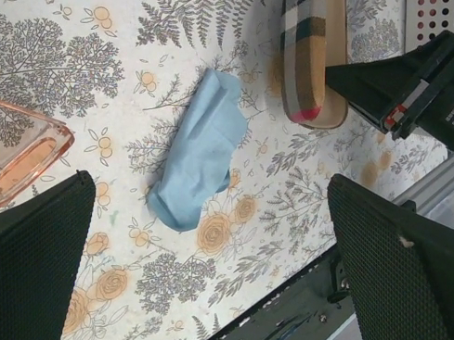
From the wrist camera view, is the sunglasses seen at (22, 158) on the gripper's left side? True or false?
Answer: True.
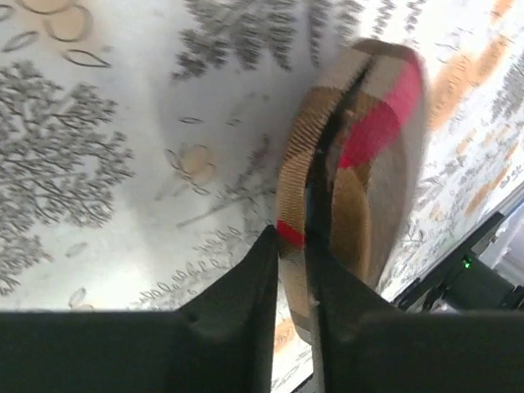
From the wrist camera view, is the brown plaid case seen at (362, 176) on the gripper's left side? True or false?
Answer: False.
